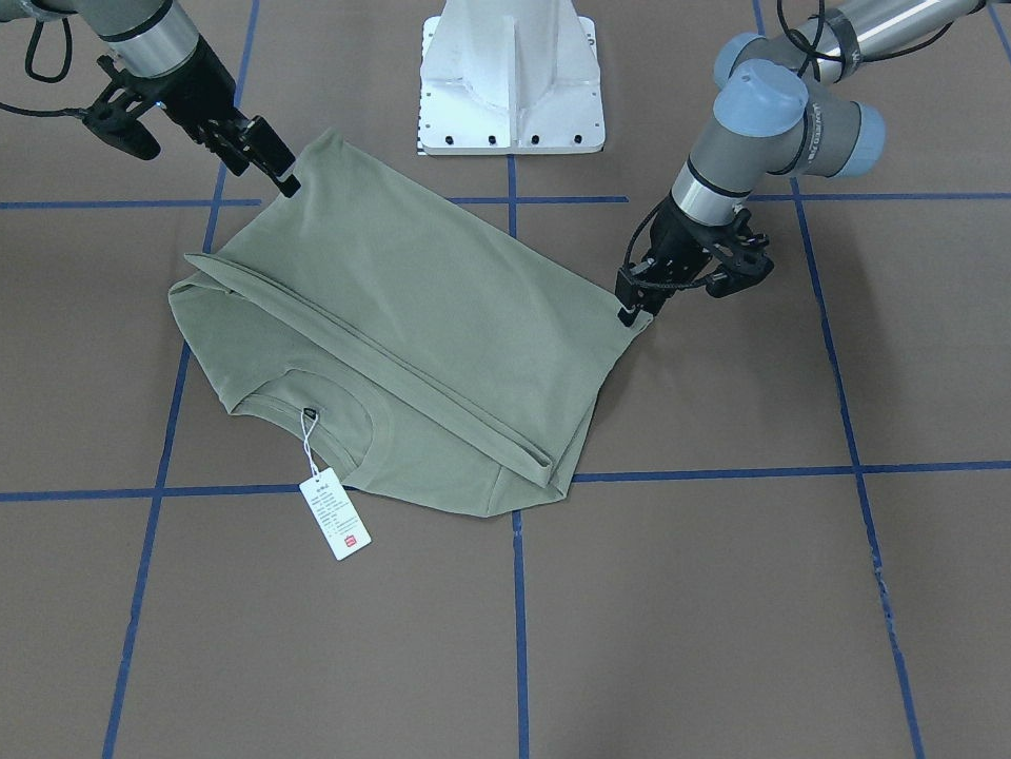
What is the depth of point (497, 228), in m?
0.970
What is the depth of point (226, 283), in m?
0.894
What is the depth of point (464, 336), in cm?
90.0
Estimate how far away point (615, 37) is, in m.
1.136
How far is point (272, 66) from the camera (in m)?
1.079
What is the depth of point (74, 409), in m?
0.847
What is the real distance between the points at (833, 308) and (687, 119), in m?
0.359
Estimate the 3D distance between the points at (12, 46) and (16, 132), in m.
0.148
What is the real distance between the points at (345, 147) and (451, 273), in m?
0.261
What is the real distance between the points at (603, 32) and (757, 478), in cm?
73.6
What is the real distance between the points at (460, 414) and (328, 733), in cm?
35.4
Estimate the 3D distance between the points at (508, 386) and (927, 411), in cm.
51.3
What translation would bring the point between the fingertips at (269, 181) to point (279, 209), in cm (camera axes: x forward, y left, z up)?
11.7, 3.4, -0.3
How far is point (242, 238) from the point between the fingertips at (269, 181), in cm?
12.8
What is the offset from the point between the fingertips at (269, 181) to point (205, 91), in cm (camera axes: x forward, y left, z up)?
-13.9, 0.4, 4.8
